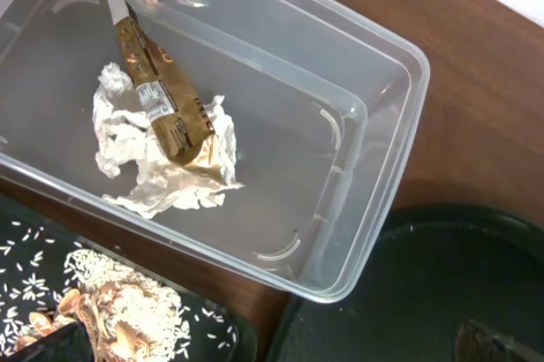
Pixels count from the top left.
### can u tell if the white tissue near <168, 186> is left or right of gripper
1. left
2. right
1

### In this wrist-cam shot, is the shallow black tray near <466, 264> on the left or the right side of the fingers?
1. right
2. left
1

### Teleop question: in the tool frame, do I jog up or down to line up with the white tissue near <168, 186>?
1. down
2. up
1

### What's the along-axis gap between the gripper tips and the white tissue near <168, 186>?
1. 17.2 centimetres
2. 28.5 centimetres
1

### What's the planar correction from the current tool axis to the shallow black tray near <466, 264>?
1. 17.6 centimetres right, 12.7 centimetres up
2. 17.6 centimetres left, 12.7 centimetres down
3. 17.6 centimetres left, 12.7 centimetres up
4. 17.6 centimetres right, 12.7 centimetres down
4

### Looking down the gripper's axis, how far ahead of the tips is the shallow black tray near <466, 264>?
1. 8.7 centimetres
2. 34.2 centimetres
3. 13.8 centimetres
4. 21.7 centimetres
4

